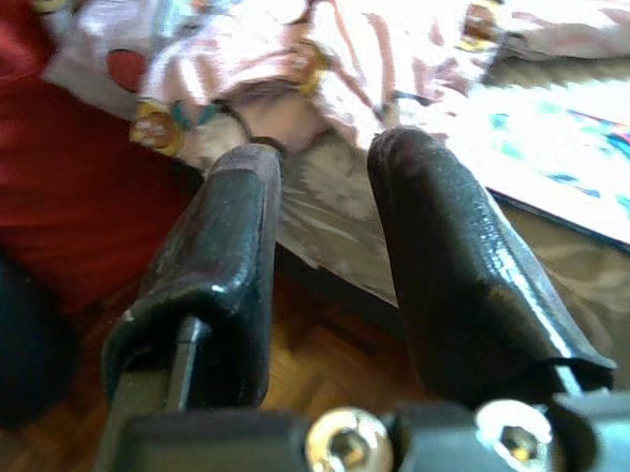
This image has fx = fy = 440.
As far as I can tell, the spot at [315, 359] is 80.0 cm from the camera.
In the real scene, the spot at [315, 359] and the spot at [330, 74] are separated by 52.5 cm, point to point.
The range from the camera to the spot at [73, 266] is 81.3 cm.
The distance between the lens and the spot at [283, 44] is 53.2 cm.
